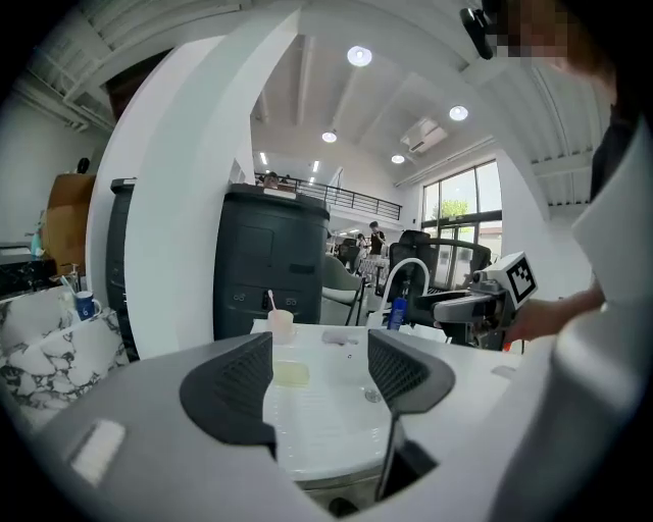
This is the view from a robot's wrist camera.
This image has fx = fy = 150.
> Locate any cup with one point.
279,323
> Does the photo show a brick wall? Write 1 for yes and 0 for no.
0
